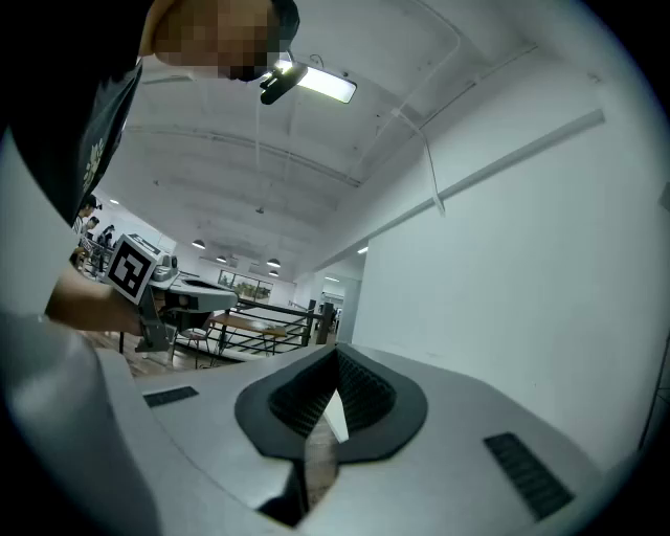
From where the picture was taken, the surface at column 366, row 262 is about 190 centimetres away.
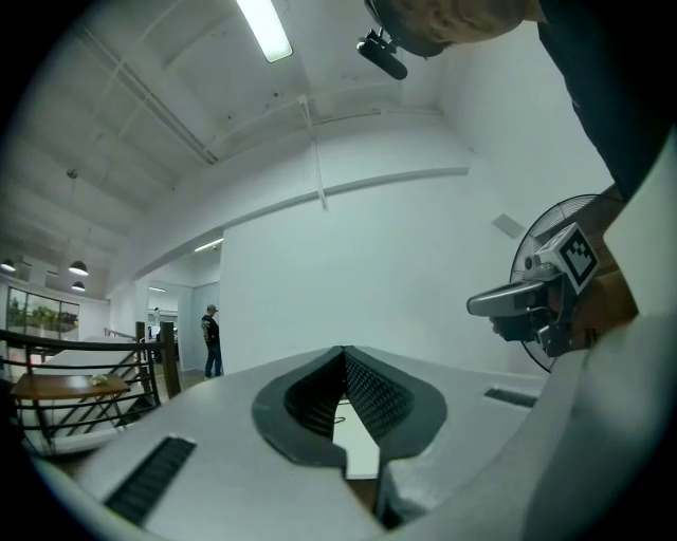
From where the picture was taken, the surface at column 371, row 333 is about 91 centimetres away.
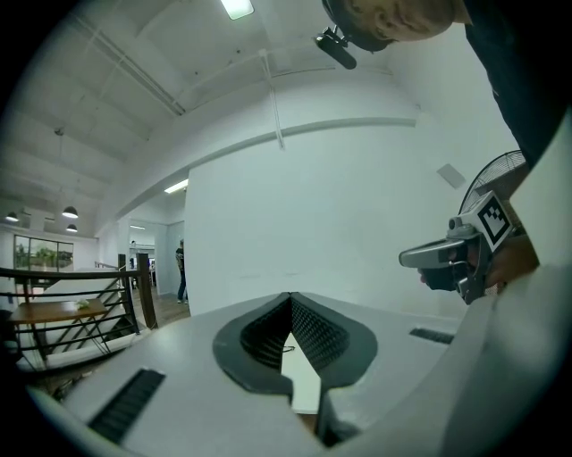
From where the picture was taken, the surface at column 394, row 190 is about 78 centimetres away.
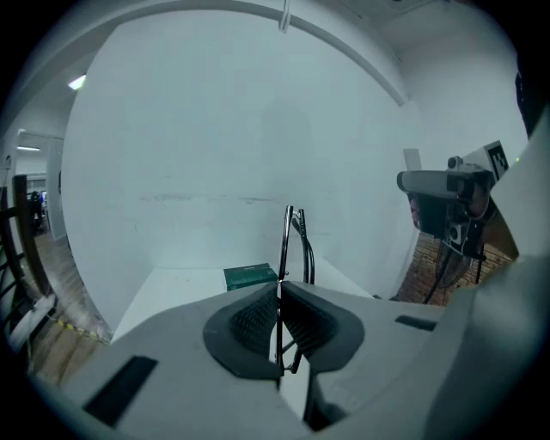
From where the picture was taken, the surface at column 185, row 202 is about 40 centimetres away.
